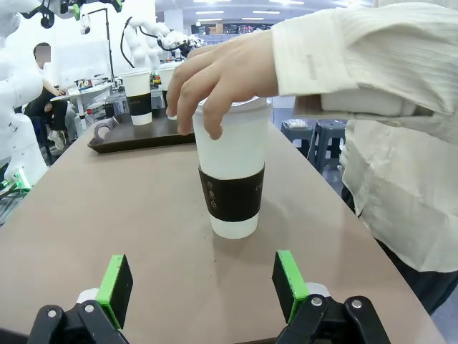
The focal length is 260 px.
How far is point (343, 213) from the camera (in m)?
0.348
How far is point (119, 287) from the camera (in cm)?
10.4
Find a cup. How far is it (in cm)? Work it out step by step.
Location: (231, 170)
Edges: (199, 168), (263, 168)
Apparent size = 263 - 199 = 64 px
True size ≈ 7.1 cm
Distance = focal length × true size / apparent size = 260 × 7.1 / 64 = 28.8 cm
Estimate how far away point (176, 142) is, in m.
0.600
